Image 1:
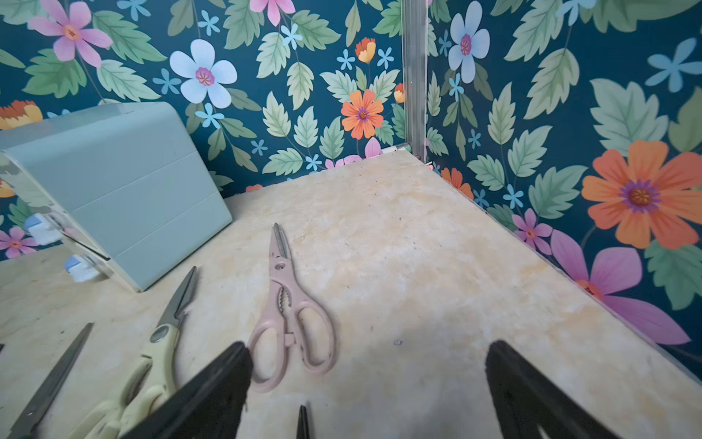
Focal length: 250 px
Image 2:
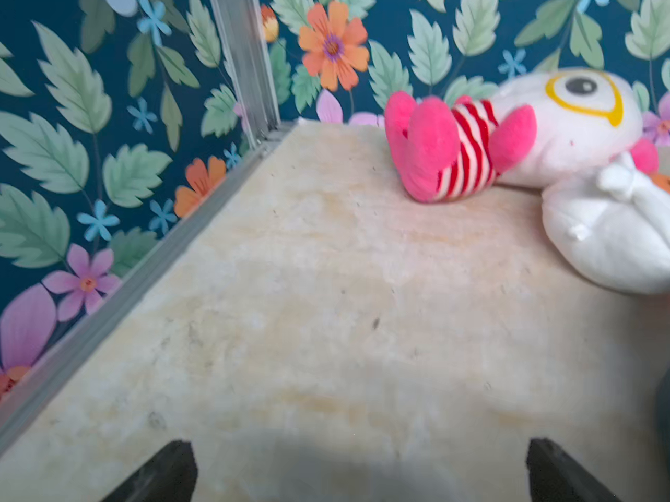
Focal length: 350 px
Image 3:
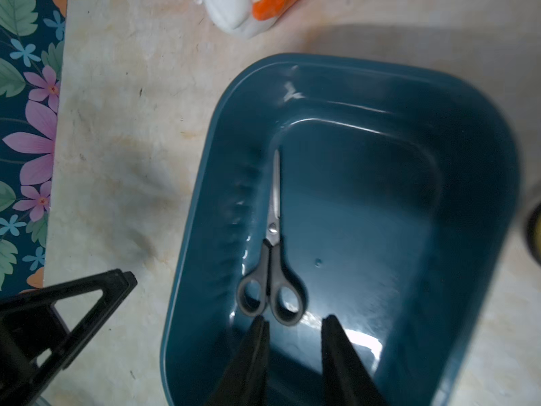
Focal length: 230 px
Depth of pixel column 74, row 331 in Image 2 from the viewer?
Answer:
0.276 m
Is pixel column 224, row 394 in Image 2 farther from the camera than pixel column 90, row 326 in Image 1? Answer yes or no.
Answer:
no
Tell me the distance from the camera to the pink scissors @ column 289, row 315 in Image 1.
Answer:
0.244 m
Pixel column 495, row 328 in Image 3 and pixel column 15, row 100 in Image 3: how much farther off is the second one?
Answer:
0.227 m
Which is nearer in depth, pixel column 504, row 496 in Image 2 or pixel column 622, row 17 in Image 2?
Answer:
pixel column 504, row 496 in Image 2
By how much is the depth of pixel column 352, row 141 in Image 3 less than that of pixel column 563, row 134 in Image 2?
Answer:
0.058 m
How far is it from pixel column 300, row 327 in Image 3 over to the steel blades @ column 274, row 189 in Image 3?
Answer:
0.111 m
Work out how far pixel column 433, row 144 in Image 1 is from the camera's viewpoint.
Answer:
0.485 m
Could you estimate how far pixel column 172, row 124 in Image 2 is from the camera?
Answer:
0.373 m
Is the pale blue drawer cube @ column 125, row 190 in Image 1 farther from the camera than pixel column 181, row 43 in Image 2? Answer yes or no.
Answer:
no
